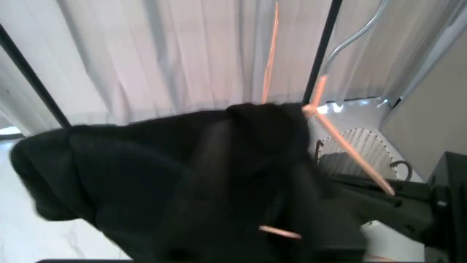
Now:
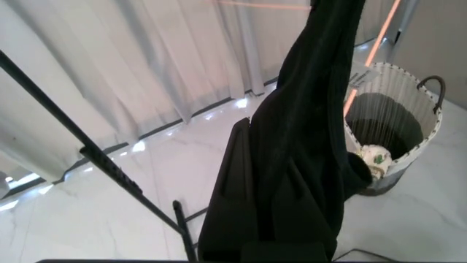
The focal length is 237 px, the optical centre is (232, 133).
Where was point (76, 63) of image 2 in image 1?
[89, 40]
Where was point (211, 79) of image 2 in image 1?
[213, 89]
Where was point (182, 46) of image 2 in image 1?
[195, 53]
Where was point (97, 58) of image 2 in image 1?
[110, 41]
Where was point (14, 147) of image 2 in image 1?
[5, 99]
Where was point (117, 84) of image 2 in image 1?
[123, 69]
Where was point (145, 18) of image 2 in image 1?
[167, 19]
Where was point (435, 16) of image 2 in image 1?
[433, 99]
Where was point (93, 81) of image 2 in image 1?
[100, 60]
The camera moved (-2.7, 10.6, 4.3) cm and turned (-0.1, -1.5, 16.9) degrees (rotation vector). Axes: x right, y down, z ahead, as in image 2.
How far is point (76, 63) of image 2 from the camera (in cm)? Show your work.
Same point in image 1: (89, 40)
Lens distortion: small
Without the rotation = (89, 40) rotated by (0.1, 1.5, -16.9) degrees = (77, 85)
Disparity in y = 85 − 63 = 22 px
Pixels from centre = 85 − 133 = -48 px
Depth = (focal length × move down − pixels from centre × move ahead) / disparity = (237 × 10.6 − (-48) × 4.3) / 22 = (2512.2 − (-206.4)) / 22 = 2718.6 / 22 = 123.6 cm
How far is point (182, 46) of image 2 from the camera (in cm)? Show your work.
Same point in image 1: (195, 53)
Lens distortion: small
Without the rotation = (195, 53) rotated by (0.1, 1.5, -16.9) degrees = (180, 66)
Disparity in y = 66 − 46 = 20 px
Pixels from centre = 66 − 133 = -67 px
Depth = (focal length × move down − pixels from centre × move ahead) / disparity = (237 × 10.6 − (-67) × 4.3) / 20 = (2512.2 − (-288.1)) / 20 = 2800.3 / 20 = 140.0 cm
